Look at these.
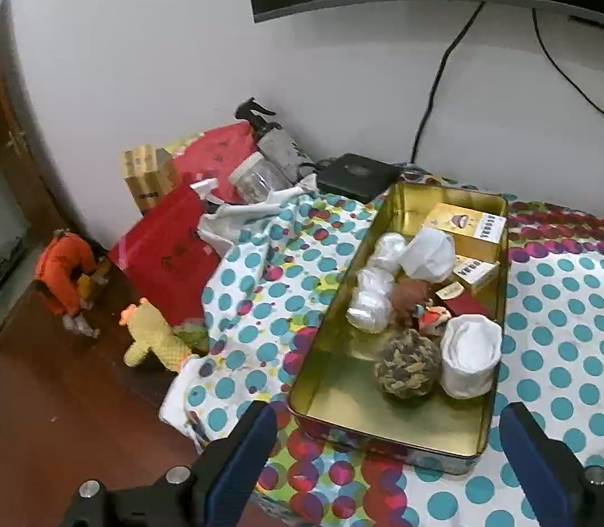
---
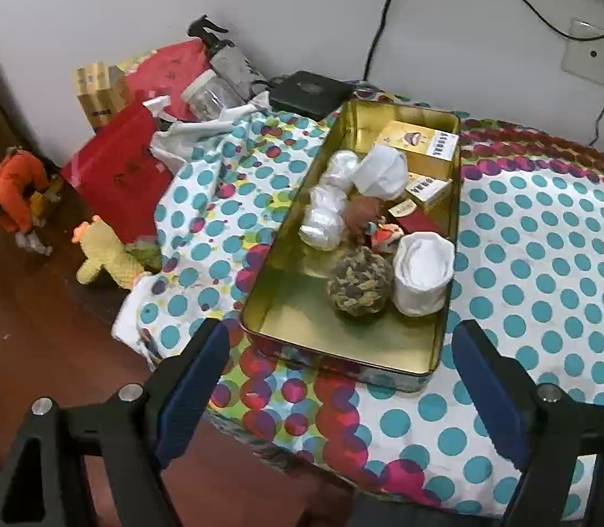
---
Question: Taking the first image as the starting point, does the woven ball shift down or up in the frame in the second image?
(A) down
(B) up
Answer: B

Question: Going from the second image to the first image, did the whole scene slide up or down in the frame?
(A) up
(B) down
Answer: B

